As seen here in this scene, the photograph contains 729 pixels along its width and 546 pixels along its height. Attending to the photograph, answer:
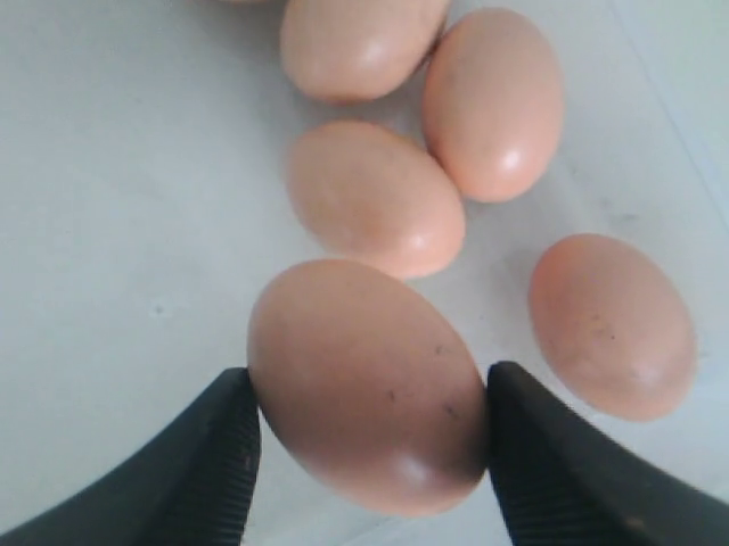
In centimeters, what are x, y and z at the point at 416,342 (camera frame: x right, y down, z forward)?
(0.9, 1.6, 9.7)

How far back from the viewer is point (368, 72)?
0.531 ft

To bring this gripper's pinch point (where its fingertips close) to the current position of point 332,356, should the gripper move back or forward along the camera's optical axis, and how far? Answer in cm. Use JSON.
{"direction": "back", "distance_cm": 2.5}

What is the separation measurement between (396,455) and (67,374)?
0.155 meters

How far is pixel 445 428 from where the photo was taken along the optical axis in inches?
3.66

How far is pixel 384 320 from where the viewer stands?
0.099 meters

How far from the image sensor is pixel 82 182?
0.196 m

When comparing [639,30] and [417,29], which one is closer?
[417,29]

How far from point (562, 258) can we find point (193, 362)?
0.418 ft

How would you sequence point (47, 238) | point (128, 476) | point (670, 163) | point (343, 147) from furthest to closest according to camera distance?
point (670, 163) → point (47, 238) → point (343, 147) → point (128, 476)

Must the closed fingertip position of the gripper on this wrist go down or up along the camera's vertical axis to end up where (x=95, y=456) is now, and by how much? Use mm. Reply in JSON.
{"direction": "down", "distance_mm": 37}

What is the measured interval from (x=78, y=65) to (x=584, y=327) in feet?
0.613

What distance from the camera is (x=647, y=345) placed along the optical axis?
0.154 meters

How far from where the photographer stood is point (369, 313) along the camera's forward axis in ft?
0.325

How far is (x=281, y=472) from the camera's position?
19.4cm

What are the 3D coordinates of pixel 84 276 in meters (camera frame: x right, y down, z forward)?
(-0.096, 0.009, 0.195)

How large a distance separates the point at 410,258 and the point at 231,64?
101mm

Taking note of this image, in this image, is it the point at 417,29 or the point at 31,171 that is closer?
the point at 417,29

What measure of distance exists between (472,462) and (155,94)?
0.539 ft

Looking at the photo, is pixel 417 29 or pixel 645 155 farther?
pixel 645 155

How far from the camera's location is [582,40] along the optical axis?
0.214 metres

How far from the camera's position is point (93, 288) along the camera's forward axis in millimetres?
195

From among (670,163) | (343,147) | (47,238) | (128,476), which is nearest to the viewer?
(128,476)

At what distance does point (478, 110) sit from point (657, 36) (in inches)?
4.29

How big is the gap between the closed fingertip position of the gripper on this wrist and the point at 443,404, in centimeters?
3.0

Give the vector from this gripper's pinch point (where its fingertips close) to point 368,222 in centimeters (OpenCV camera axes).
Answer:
(0.0, -4.2, 3.4)

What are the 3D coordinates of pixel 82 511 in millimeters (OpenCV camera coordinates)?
(-34, 32, 70)
